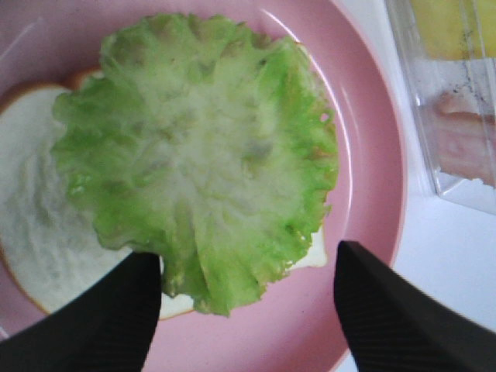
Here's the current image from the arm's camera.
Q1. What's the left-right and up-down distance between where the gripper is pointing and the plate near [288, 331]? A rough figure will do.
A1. Move 2 cm right and 8 cm down.

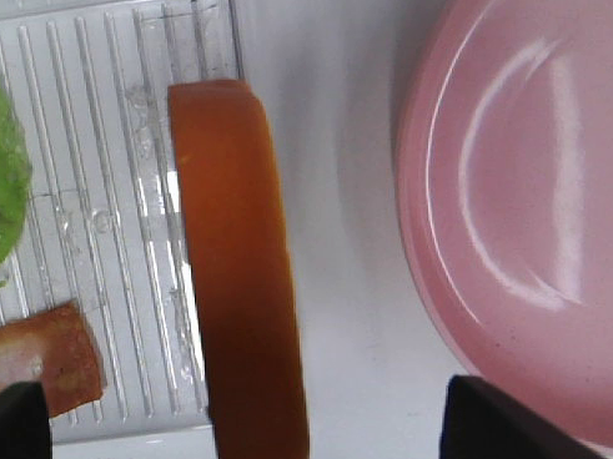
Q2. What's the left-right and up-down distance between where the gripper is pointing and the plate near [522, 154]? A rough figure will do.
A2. Move 11 cm right and 3 cm up.

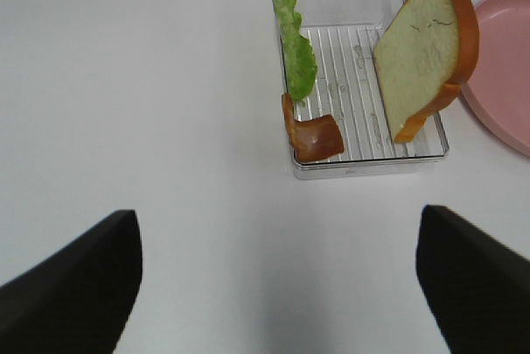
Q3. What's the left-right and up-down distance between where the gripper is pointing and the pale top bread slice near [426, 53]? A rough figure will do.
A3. Move 13 cm right and 0 cm up.

